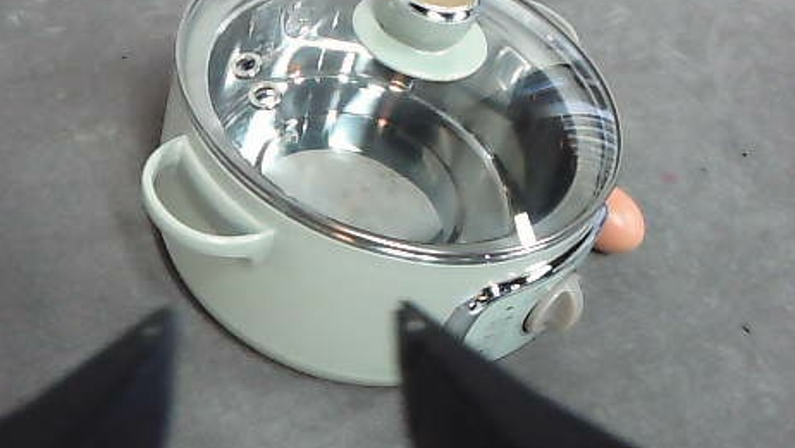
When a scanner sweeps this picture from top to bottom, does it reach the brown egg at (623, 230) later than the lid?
Yes.
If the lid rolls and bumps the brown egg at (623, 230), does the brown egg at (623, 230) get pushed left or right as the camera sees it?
Right.
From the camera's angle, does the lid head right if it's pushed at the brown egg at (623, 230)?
Yes.
